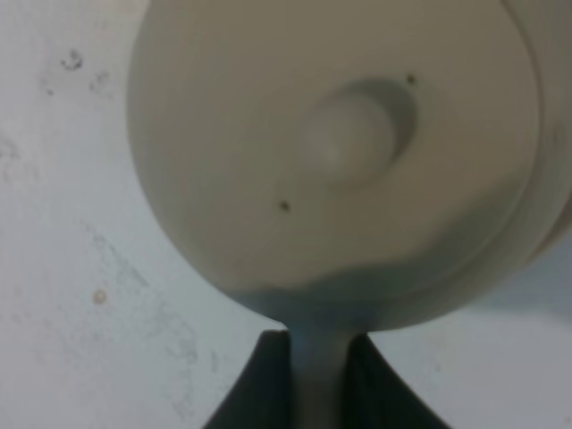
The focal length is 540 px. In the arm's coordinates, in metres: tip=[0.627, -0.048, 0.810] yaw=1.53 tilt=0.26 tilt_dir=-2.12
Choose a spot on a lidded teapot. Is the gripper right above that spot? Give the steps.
Lidded teapot: at (340, 161)
Going straight down, the gripper lands at: (328, 270)
Error right in the image ≈ 0.008 m
Error up in the image ≈ 0.043 m
Image right, in the arm's axes = (cos(yaw), sin(yaw)) = (cos(1.53), sin(1.53)) = (0.041, 0.999)
Image up, in the arm's axes = (-sin(yaw), cos(yaw)) = (-0.999, 0.041)
Move = error right × image right + error up × image up = 0.008 × (0.041, 0.999) + 0.043 × (-0.999, 0.041) = (-0.043, 0.010) m
New position = tip + move = (0.627, -0.048) + (-0.043, 0.010) = (0.584, -0.038) m
Length of the move = √((-0.043)² + 0.010²) = 0.044 m
Lined up (within 0.02 m)? 0.044 ≥ 0.02, so no
